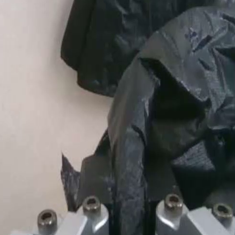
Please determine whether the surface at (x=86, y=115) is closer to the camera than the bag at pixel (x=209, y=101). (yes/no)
no

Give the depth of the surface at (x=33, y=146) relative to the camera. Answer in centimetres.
Approximately 43.8cm.

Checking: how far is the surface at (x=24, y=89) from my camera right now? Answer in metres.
0.399m or so.

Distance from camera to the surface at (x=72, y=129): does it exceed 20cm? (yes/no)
yes

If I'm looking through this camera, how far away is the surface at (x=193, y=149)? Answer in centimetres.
Looks like 13.4cm.

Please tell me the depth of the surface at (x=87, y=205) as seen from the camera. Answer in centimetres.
9.6cm, roughly.

